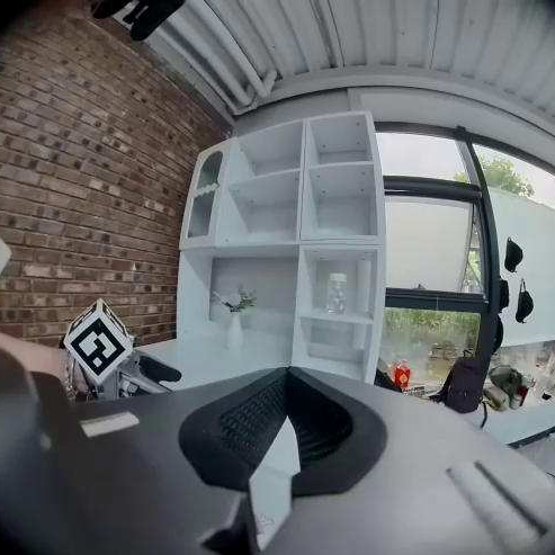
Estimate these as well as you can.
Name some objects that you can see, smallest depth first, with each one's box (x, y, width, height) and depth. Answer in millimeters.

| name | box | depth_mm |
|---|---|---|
| clear glass jar | [325, 274, 22, 40] | 593 |
| green plant | [212, 286, 45, 26] | 776 |
| white vase | [226, 312, 17, 40] | 797 |
| white shelf cabinet | [177, 113, 208, 270] | 884 |
| green plant | [384, 308, 96, 41] | 1108 |

